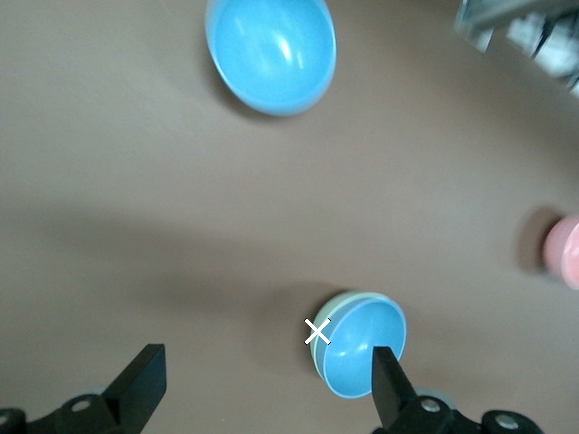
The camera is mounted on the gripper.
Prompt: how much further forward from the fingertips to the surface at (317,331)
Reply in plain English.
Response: Something like 11.2 inches.

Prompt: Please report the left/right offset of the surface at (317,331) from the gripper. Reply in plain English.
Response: Just about 1.7 inches to the right.

